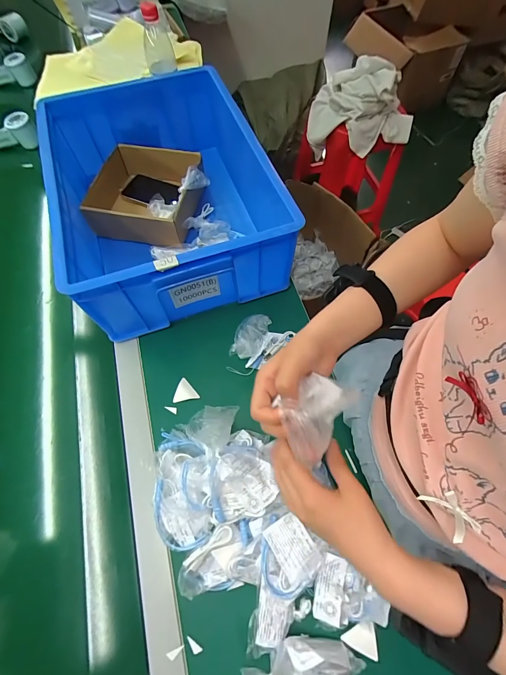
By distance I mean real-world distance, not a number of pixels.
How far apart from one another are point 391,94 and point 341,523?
1318 millimetres

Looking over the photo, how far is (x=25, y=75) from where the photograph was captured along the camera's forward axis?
2.891 ft

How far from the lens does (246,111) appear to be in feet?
4.660

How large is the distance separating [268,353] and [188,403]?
149 mm

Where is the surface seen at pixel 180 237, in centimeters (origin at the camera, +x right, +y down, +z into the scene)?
(-13.6, -18.7, 60.0)

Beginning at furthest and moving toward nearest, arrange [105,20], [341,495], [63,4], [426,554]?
[63,4]
[105,20]
[426,554]
[341,495]

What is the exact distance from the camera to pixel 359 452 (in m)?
0.405

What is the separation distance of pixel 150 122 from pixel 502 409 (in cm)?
79.2

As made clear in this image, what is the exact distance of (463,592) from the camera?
9.75 inches

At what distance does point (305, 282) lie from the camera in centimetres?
139.2

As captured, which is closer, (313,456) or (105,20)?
(313,456)

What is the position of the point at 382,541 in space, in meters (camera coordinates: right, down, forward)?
(0.109, 0.171, 0.268)

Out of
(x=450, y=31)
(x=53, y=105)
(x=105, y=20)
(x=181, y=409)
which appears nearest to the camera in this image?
(x=181, y=409)

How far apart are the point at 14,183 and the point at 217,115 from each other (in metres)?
0.614

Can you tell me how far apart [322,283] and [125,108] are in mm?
958

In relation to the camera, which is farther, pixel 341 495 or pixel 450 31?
pixel 450 31

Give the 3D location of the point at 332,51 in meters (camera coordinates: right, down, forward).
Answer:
(0.512, -1.836, 2.058)

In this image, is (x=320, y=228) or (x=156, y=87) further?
(x=320, y=228)

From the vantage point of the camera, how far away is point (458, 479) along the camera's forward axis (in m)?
0.247

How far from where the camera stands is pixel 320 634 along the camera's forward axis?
0.375m

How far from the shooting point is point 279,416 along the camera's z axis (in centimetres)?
29.0

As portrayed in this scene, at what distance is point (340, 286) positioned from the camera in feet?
1.231

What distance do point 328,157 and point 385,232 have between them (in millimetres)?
579
